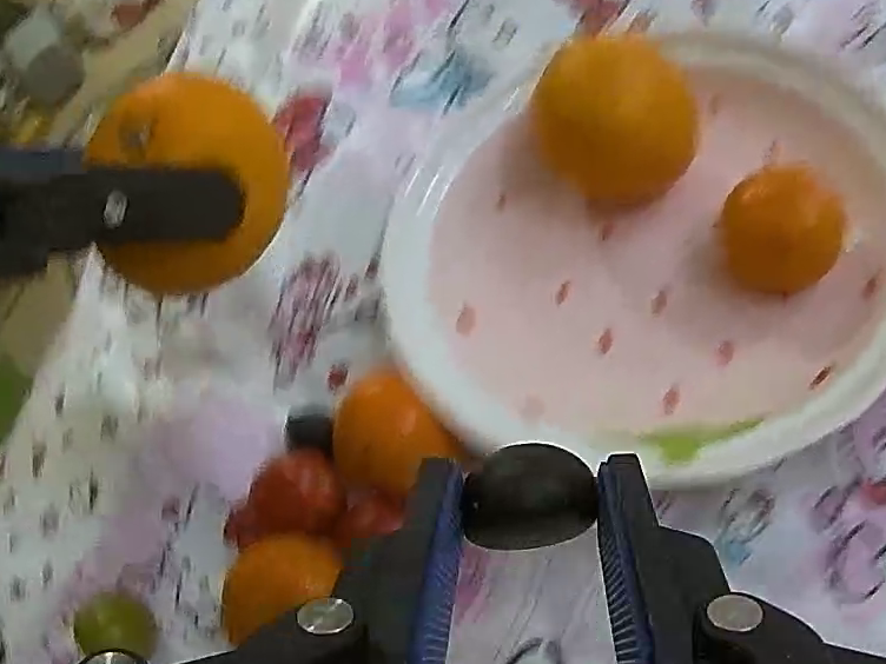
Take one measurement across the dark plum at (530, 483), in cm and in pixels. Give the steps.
Actual span ≈ 1.9 cm
Edges: (530, 445), (530, 549)
Span in the image = 549 - 445 = 104 px
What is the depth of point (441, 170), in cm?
28.7
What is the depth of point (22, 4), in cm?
156.8
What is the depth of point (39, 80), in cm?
148.9
